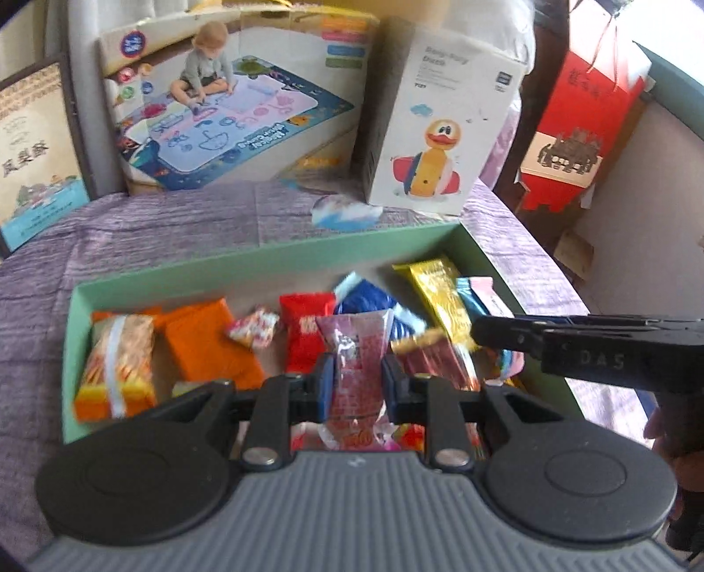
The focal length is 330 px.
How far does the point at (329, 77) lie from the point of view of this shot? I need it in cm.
31.7 centimetres

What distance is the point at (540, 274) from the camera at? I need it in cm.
39.5 centimetres

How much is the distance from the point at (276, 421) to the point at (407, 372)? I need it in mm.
185 millimetres

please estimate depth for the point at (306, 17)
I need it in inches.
9.9 inches

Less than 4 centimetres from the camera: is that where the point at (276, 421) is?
nope

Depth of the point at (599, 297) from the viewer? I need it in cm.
100.8 centimetres

